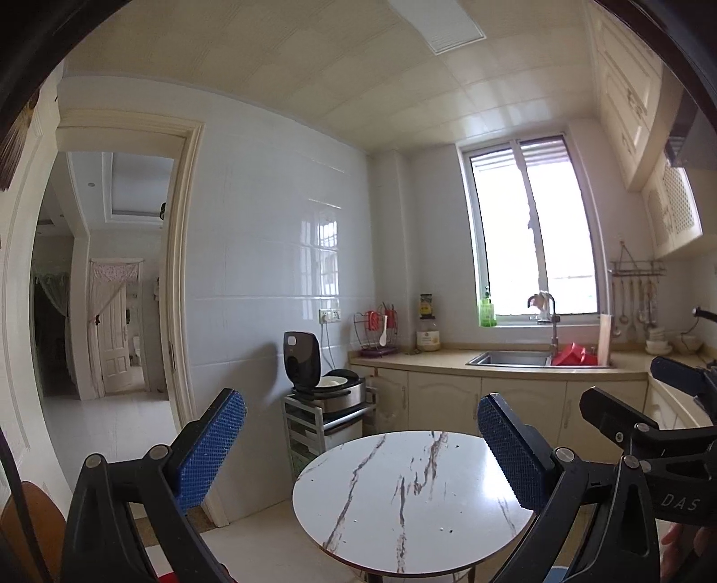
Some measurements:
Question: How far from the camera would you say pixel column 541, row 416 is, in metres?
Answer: Seen from the camera, pixel column 541, row 416 lies at a depth of 1.090 m.

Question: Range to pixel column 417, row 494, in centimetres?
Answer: Measured from the camera, pixel column 417, row 494 is 40.6 cm away.

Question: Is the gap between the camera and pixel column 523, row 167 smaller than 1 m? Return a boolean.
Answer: false

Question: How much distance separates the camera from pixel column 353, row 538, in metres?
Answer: Measured from the camera, pixel column 353, row 538 is 0.306 m away.

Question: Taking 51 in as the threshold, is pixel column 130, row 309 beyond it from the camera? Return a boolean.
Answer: true

